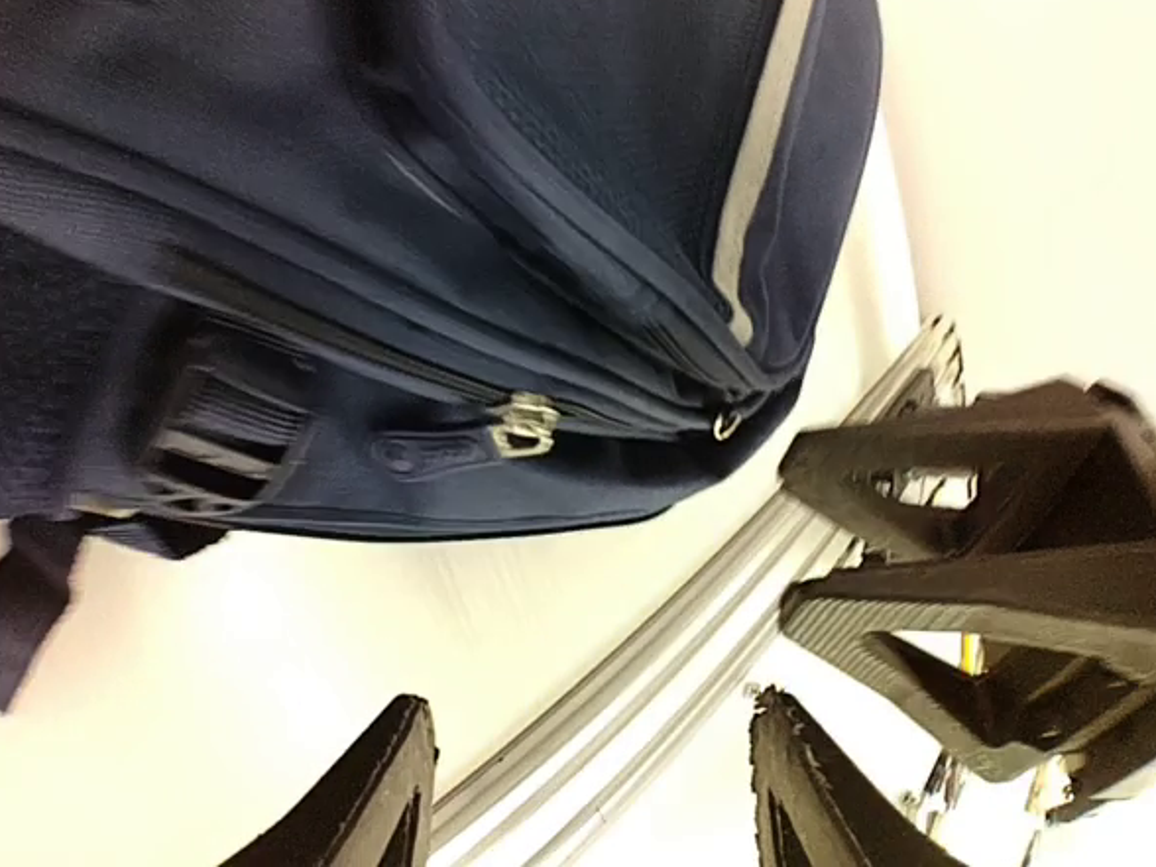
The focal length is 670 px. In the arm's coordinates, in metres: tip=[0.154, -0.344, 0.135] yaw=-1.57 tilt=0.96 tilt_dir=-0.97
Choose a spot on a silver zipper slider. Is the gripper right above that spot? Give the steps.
Silver zipper slider: at (529, 415)
Spot straight below the gripper: (269, 568)
Offset right in the image ≈ 0.021 m
Offset up in the image ≈ 0.047 m
Image right, in the arm's axes = (cos(yaw), sin(yaw)) = (cos(-1.57), sin(-1.57)) = (0.001, -1.000)
Image up, in the arm's axes = (-sin(yaw), cos(yaw)) = (1.000, 0.001)
Move = offset right · image right + offset up · image up = 0.021 · (0.001, -1.000) + 0.047 · (1.000, 0.001) = (0.047, -0.021) m
New position = tip + move = (0.154, -0.344) + (0.047, -0.021) = (0.201, -0.365) m
Length of the move = √(0.047² + (-0.021)²) = 0.051 m
Lined up (within 0.02 m)? 0.051 ≥ 0.02, so no
